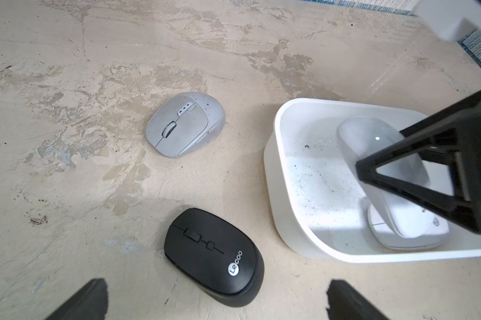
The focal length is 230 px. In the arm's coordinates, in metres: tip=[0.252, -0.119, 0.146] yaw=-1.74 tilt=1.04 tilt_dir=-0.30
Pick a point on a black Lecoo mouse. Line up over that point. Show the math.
Black Lecoo mouse: at (212, 256)
Going straight down, the gripper lands at: (188, 303)
Gap right in the image ≈ 0.015 m
Gap up in the image ≈ 0.031 m
Image right, in the arm's axes = (cos(yaw), sin(yaw)) = (cos(-1.74), sin(-1.74)) = (-0.168, -0.986)
Image up, in the arm's axes = (-sin(yaw), cos(yaw)) = (0.986, -0.168)
Move = gap right × image right + gap up × image up = 0.015 × (-0.168, -0.986) + 0.031 × (0.986, -0.168) = (0.028, -0.020) m
Goal = tip + move = (0.252, -0.119) + (0.028, -0.020) = (0.280, -0.139) m
Length of the move = √(0.028² + (-0.020)²) = 0.034 m
Lined up before moving (within 0.02 m)? 0.034 ≥ 0.02, so no
